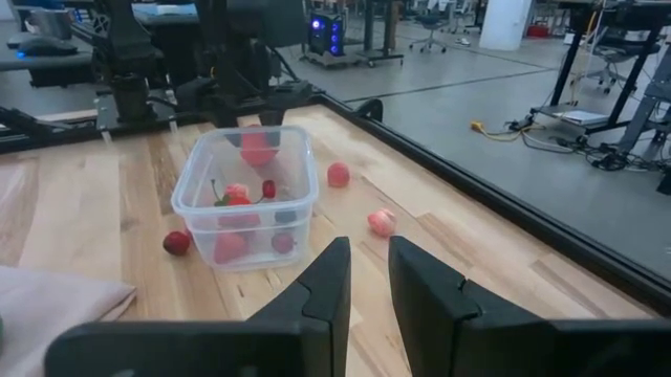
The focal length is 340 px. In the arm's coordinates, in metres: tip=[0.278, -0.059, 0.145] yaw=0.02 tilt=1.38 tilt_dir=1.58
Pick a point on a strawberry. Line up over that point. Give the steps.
Strawberry: at (232, 246)
Spot straight below the gripper: below the image
Gap right in the image ~ -0.095 m
Gap up in the image ~ 0.146 m
Image right, in the arm's axes = (cos(yaw), sin(yaw)) = (cos(0.02), sin(0.02)) = (1.000, 0.020)
Image up, in the arm's axes = (-sin(yaw), cos(yaw)) = (-0.020, 1.000)
Move = gap right * image right + gap up * image up = -0.095 * (1.000, 0.020) + 0.146 * (-0.020, 1.000) = (-0.098, 0.144) m
Goal = tip + move = (0.278, -0.059) + (-0.098, 0.144) = (0.180, 0.085) m
Length of the move = sqrt((-0.098)**2 + 0.144**2) = 0.174 m
Already lined up (within 0.02 m)? 0.174 >= 0.02, so no
